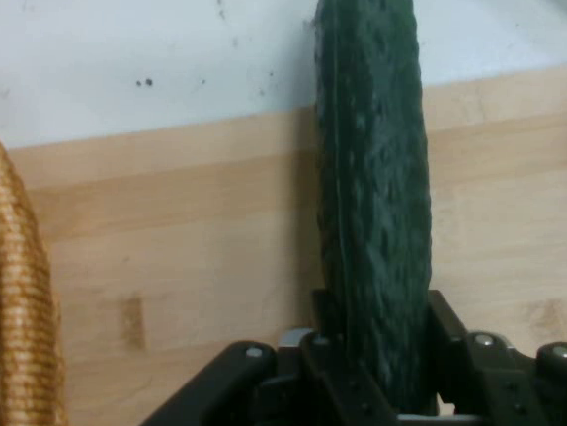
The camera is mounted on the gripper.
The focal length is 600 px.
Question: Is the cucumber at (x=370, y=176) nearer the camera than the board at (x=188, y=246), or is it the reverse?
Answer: The cucumber.

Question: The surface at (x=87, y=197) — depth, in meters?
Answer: About 0.261 m.

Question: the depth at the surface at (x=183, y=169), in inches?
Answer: About 10.3 in.

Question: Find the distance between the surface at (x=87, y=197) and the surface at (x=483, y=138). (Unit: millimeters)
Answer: About 171 mm.

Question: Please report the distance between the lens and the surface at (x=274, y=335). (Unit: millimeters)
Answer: About 235 mm.

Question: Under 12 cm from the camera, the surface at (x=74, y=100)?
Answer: No.

